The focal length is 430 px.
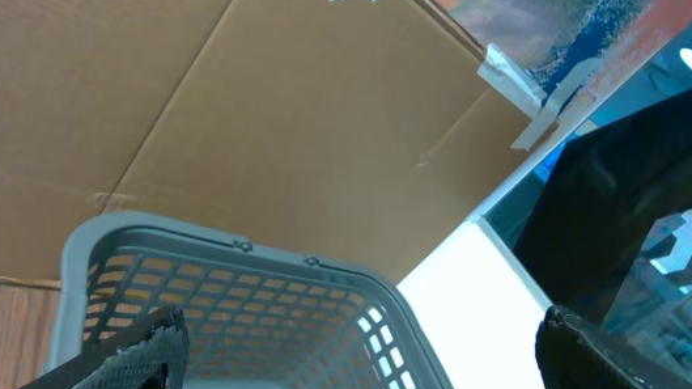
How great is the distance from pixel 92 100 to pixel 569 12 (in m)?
0.619

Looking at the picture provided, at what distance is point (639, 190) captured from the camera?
2.246 ft

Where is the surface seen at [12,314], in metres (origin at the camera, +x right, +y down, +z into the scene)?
(-0.394, 0.142, 0.515)

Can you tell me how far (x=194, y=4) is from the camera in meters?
0.407

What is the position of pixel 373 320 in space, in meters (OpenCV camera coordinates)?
(0.040, 0.178, 0.607)

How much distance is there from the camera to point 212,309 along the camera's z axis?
0.506m

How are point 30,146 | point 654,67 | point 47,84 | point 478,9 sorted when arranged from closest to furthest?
point 47,84, point 30,146, point 478,9, point 654,67

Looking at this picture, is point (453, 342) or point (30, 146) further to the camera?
point (453, 342)

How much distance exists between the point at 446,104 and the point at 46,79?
1.578 ft

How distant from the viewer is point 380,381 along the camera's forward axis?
1.892 ft

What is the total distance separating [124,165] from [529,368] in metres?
0.683

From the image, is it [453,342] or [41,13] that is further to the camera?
[453,342]

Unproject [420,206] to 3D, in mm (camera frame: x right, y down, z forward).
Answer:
(134, 21, 760)

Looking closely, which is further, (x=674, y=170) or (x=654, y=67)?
(x=654, y=67)

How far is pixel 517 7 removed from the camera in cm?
54.7

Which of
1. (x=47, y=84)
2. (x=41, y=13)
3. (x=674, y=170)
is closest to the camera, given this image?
(x=41, y=13)

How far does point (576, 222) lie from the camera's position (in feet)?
2.425

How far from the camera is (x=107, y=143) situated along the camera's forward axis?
1.548 feet

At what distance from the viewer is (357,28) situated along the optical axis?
0.482 metres

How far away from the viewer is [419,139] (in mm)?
642

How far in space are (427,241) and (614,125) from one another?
1.321 ft

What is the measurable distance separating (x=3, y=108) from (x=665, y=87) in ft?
3.042

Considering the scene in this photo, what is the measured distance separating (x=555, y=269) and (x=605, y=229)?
10.6cm
